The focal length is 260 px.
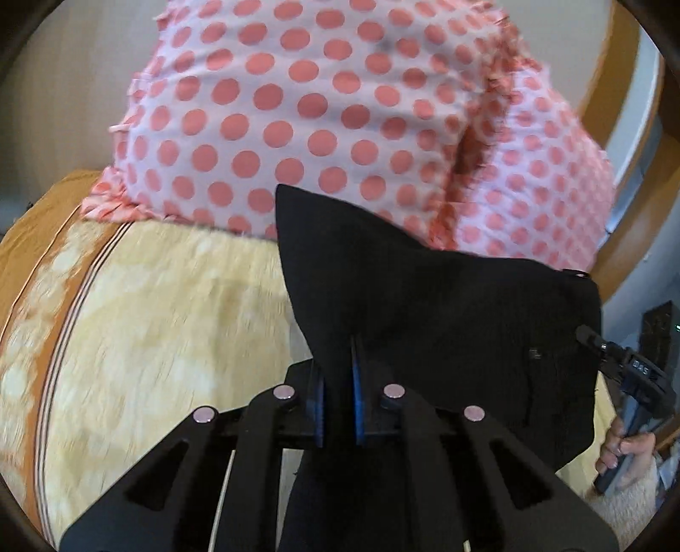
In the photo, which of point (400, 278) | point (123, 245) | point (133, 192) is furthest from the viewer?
point (133, 192)

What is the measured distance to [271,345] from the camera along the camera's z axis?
20.7cm

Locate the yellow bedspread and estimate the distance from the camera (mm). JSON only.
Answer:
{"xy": [169, 340], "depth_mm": 174}

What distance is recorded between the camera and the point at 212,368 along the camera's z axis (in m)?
0.17

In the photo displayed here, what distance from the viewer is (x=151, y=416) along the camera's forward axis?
12.8cm

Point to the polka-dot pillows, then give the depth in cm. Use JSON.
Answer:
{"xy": [297, 119], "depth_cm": 22.3}

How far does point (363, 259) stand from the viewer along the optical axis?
0.14 m

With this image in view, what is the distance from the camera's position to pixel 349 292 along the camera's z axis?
0.421 ft

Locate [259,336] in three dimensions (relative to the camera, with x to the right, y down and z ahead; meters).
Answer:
(-0.068, 0.050, 0.209)

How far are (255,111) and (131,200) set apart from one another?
20.0 cm

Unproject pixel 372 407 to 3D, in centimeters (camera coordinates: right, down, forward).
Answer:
(1.1, 4.5, 8.1)

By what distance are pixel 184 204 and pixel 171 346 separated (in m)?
0.17

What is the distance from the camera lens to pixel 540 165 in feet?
0.89

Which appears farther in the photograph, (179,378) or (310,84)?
(310,84)

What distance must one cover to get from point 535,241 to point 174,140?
497mm

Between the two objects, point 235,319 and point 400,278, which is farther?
point 235,319

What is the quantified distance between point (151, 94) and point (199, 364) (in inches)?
11.51

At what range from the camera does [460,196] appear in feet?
1.22

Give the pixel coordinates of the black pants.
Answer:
(425, 297)

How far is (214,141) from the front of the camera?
0.22 m
